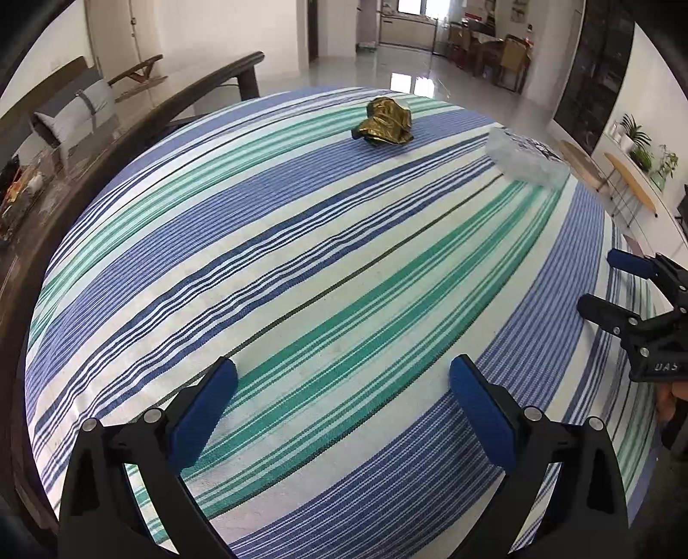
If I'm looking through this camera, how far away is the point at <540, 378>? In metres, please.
0.108 metres
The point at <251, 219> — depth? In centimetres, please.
16.4 centimetres
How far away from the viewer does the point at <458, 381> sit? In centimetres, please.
10.2 centimetres
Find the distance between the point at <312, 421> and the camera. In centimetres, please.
10.2 centimetres
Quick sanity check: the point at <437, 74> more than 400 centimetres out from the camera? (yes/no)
No
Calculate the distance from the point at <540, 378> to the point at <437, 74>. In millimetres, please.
3491 millimetres
